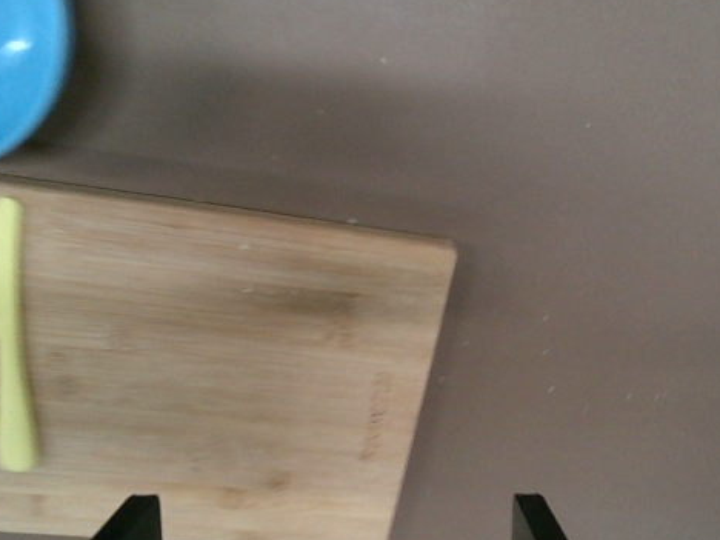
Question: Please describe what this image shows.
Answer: The image shows a light wooden board on a grey-brown surface scattered with small pale specks, with a yellow-green handle-like object lying on the board, part of a round blue object at the upper left, and two black gripper tips at the bottom edge.

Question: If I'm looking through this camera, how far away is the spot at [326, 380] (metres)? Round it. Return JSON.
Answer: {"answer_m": 0.36}

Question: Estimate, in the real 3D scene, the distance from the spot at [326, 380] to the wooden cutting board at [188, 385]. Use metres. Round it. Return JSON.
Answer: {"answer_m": 0.08}

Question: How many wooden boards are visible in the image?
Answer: One wooden board.

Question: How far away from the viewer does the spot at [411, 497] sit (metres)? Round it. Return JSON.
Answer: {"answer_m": 0.41}

